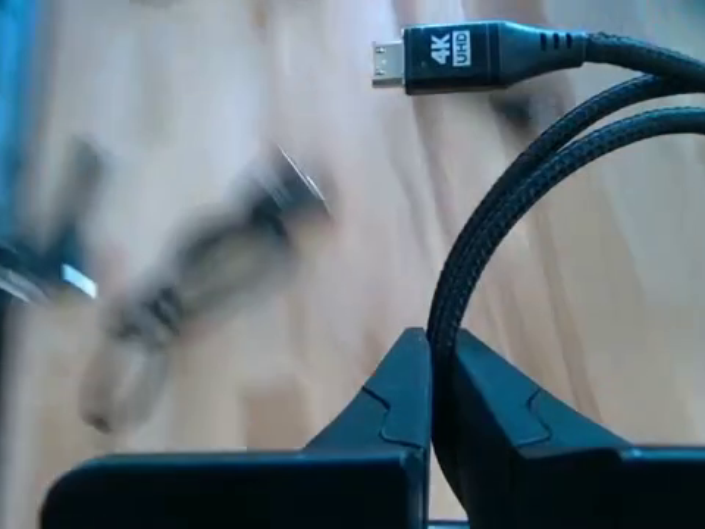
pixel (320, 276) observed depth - 28.5 cm
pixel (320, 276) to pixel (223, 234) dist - 7.9 cm
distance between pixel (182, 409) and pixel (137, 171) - 18.4 cm
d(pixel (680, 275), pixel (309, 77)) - 26.0 cm
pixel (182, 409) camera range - 29.6 cm
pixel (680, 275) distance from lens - 21.1 cm
